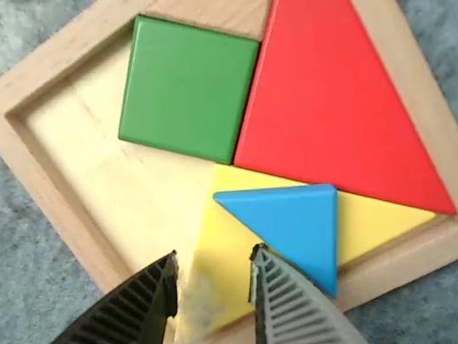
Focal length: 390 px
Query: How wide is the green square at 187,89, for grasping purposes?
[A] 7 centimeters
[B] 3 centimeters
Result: B
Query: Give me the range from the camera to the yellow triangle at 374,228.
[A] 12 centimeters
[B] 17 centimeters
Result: A
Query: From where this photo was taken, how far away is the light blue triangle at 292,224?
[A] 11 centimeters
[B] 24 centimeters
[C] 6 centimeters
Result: A
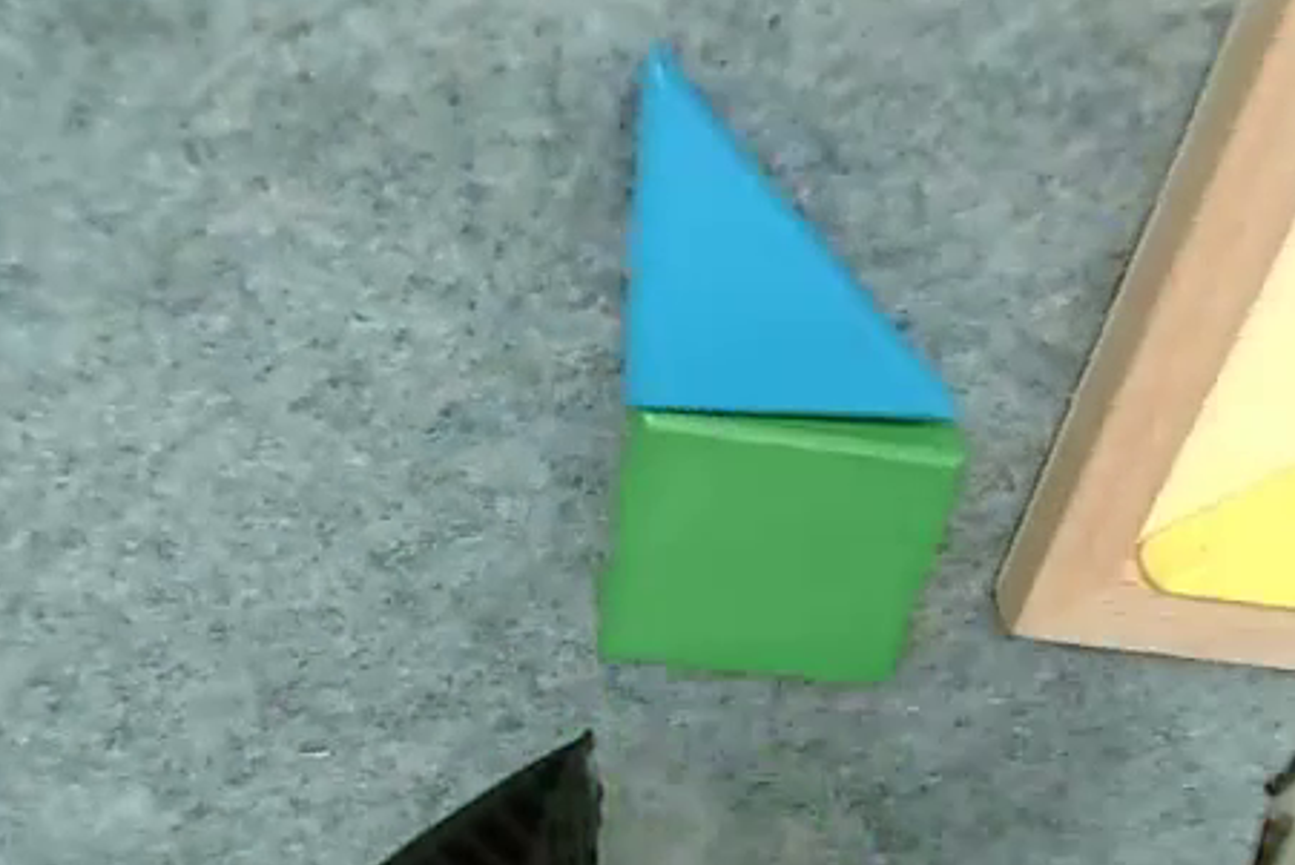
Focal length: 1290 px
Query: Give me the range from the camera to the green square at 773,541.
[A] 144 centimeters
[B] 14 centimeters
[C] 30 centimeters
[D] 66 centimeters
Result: B
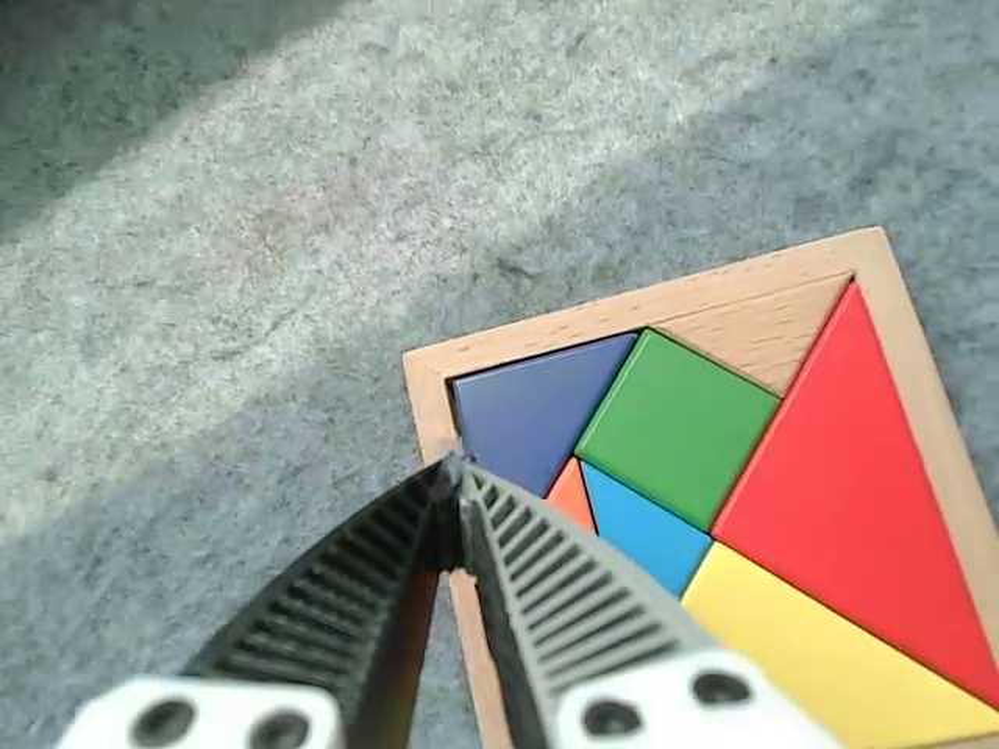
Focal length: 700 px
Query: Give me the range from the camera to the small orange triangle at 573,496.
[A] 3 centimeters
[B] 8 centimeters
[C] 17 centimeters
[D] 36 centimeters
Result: C
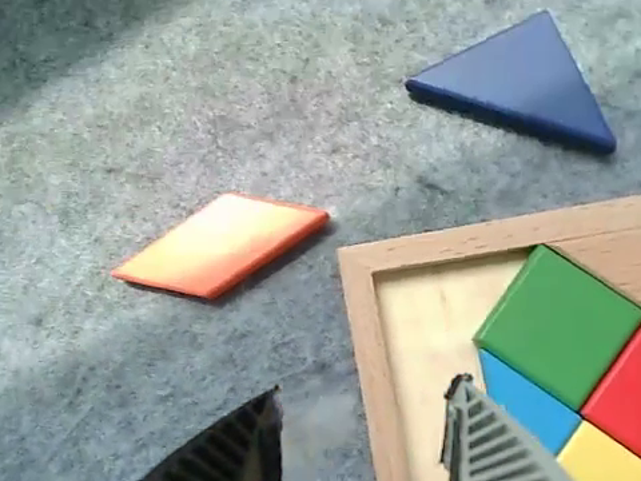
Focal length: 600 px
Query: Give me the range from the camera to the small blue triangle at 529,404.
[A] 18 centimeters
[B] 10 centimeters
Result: A
